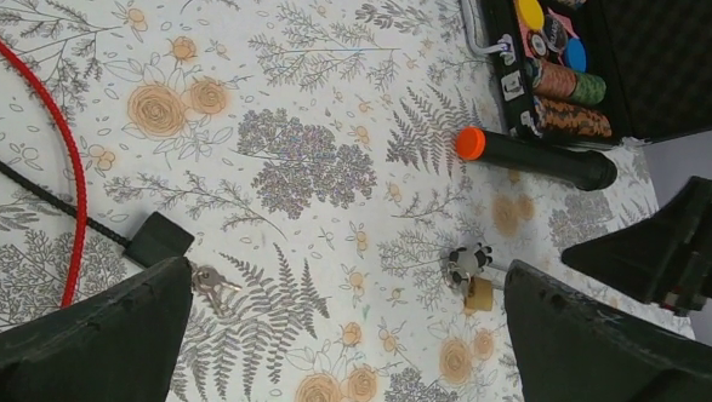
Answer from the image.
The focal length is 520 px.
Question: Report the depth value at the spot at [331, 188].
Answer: Approx. 43.2 cm

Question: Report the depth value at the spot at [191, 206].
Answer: Approx. 35.8 cm

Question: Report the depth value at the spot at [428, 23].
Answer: Approx. 56.1 cm

